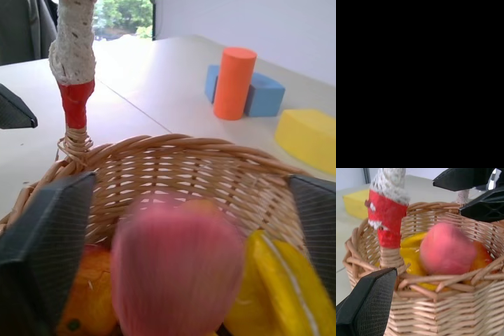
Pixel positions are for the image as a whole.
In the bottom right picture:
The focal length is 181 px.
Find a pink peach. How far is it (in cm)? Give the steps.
Location: (446, 249)
Edges: (419, 248), (475, 248)
Apparent size = 475 - 419 = 56 px
True size ~ 6.9 cm
Distance from the camera = focal length * true size / apparent size = 181 * 6.9 / 56 = 22.3 cm
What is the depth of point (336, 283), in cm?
27.6
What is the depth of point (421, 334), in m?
0.162
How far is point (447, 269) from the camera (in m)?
0.211
